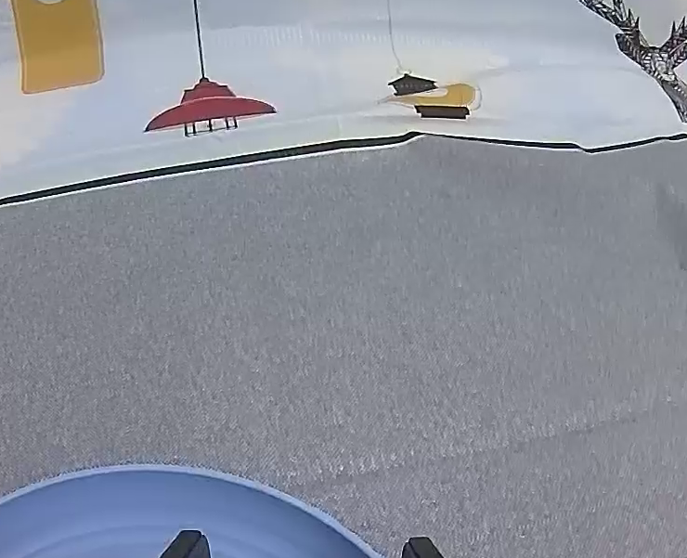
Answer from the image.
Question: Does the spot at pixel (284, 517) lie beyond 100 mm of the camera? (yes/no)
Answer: yes

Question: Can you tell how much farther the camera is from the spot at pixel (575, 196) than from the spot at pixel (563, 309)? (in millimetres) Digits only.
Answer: 62

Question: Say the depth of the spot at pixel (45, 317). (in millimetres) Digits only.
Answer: 304

